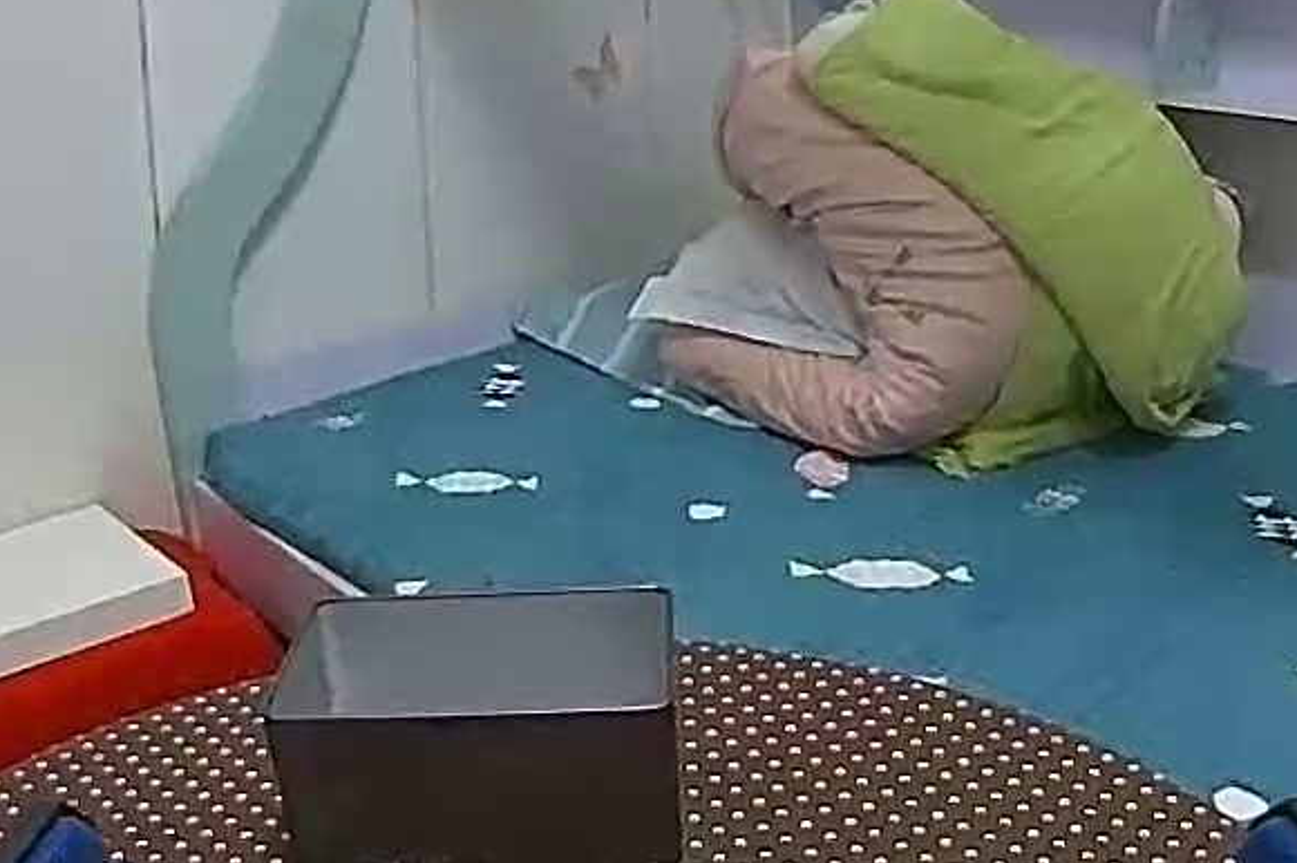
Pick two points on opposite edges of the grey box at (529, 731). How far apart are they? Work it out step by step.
Physical size ~ 14.1 cm
Opposite edges: (269, 741), (674, 727)
Size in pixels = sqrt((674 - 269)**2 + (741 - 727)**2) = 405 px
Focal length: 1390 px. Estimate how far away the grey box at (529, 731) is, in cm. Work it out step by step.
Distance from the camera = focal length * physical size / size in pixels = 1390 * 14.1 / 405 = 48.4 cm
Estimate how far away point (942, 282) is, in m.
1.514
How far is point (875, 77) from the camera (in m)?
1.603
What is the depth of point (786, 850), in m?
0.486
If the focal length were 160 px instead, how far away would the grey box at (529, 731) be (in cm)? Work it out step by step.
Distance from the camera = focal length * physical size / size in pixels = 160 * 14.1 / 405 = 5.6 cm
